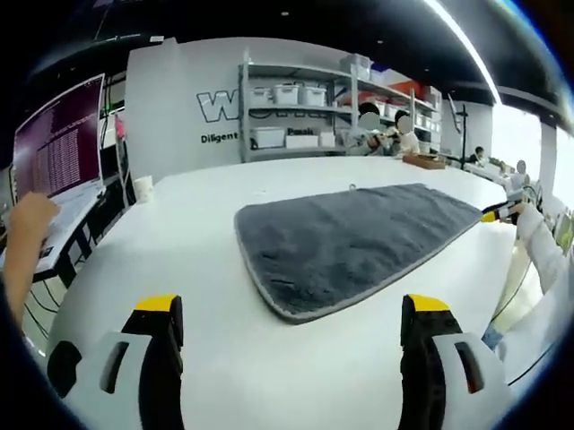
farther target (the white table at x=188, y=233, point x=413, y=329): the white table at x=188, y=233
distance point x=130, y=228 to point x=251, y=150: 2.103 metres
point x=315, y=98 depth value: 2.050 metres
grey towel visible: yes
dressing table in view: no
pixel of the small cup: x=142, y=190
